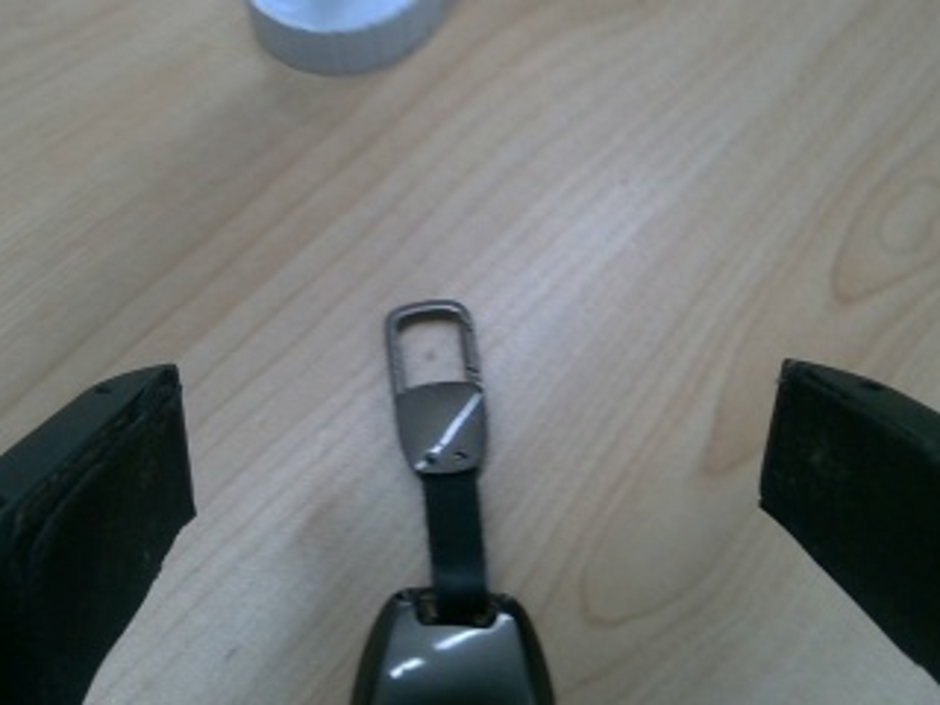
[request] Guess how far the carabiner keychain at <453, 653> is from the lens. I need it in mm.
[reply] About 118 millimeters from the camera.
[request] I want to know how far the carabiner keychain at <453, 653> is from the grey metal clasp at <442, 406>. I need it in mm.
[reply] Estimated: 50 millimeters.
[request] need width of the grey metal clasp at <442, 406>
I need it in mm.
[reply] Best guess: 19 millimeters.
